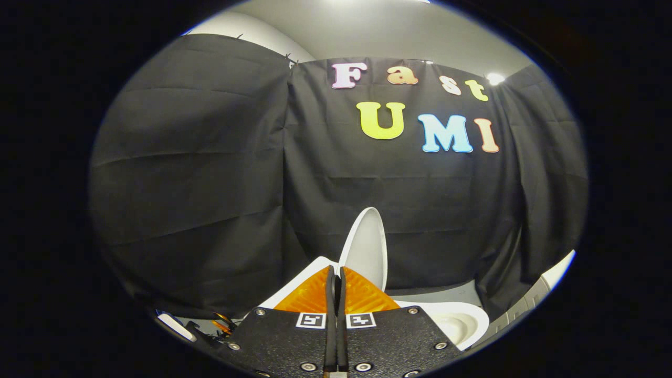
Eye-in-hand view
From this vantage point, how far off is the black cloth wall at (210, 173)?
I'd estimate 57.8 cm.
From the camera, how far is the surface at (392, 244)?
101.0 cm from the camera.
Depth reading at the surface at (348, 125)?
It's roughly 104.2 cm from the lens.
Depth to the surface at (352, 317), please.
Approximately 6.4 cm.
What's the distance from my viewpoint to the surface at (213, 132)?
56.8 cm, roughly.
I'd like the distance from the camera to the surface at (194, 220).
The depth is 49.9 cm.
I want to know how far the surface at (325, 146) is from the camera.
I'd say 102.9 cm.
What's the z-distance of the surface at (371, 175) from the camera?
About 102.6 cm.
